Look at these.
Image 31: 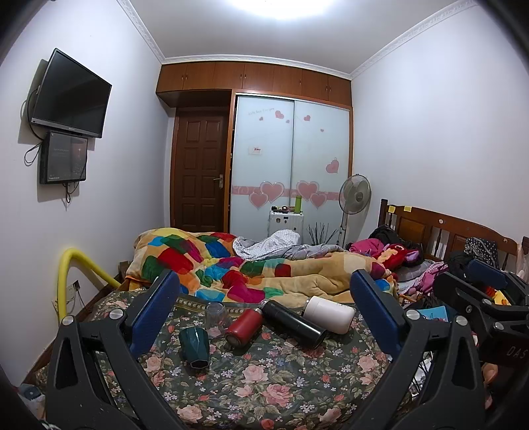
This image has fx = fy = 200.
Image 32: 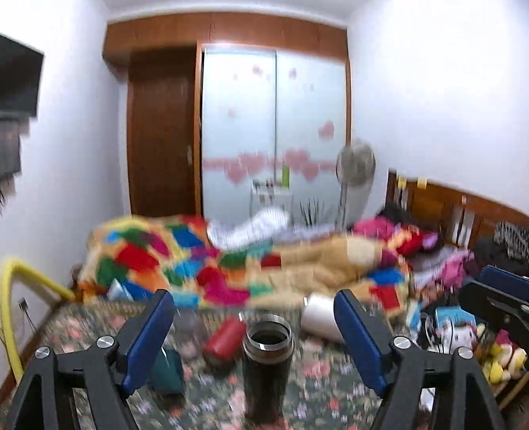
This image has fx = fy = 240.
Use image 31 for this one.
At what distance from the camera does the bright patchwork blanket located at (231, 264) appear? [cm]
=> Looking through the camera, the bright patchwork blanket located at (231, 264) is about 103.6 cm away.
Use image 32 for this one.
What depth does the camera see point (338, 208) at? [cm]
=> Point (338, 208) has a depth from the camera of 235.4 cm.
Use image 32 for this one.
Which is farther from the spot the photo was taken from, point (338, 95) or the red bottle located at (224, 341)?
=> Of the pair point (338, 95) and the red bottle located at (224, 341), the one farther out is point (338, 95).
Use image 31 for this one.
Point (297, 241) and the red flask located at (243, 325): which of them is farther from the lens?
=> Of point (297, 241) and the red flask located at (243, 325), the more distant from the viewpoint is point (297, 241).
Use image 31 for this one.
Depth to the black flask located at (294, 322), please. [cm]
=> From the lens, the black flask located at (294, 322) is about 46.9 cm away.
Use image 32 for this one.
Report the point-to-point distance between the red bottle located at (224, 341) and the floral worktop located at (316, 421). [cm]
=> The 3D distance between the red bottle located at (224, 341) and the floral worktop located at (316, 421) comes to 23.3 cm.
